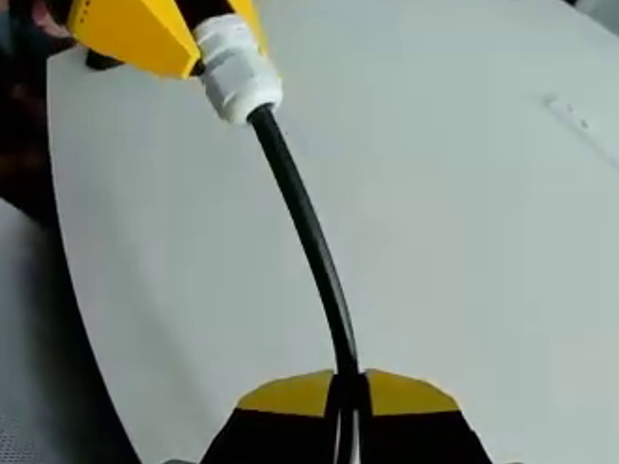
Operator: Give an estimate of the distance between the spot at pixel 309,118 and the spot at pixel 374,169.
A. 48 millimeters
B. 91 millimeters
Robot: B
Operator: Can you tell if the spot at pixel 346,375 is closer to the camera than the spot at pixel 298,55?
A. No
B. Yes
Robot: B
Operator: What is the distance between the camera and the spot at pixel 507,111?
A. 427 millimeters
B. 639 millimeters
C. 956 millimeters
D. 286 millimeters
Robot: A
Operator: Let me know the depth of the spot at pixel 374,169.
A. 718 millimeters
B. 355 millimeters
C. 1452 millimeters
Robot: B
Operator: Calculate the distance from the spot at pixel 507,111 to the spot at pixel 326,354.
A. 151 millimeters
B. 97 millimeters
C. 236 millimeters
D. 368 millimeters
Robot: D
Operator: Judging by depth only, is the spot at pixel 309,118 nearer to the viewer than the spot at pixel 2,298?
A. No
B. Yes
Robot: A
